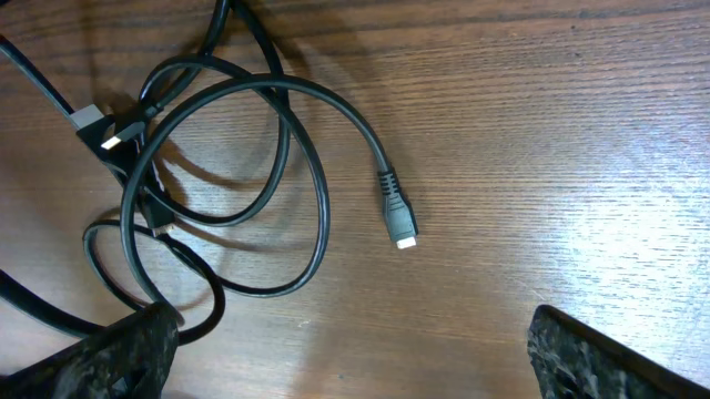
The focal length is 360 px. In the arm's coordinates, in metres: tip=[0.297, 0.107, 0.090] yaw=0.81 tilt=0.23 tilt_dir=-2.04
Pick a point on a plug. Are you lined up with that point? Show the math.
Plug: at (396, 217)
Spot straight below the gripper: (396, 179)
Error right in the image ≈ 0.002 m
Error up in the image ≈ -0.019 m
Image right, in the arm's axes = (cos(yaw), sin(yaw)) = (cos(0.81), sin(0.81)) = (0.689, 0.724)
Image up, in the arm's axes = (-sin(yaw), cos(yaw)) = (-0.724, 0.689)
Move = error right × image right + error up × image up = 0.002 × (0.689, 0.724) + (-0.019) × (-0.724, 0.689) = (0.015, -0.012) m
Target = tip + move = (0.297, 0.107) + (0.015, -0.012) = (0.312, 0.095) m
Length of the move = √(0.015² + (-0.012)²) = 0.019 m
Lined up (within 0.02 m)? 0.019 < 0.02, so yes
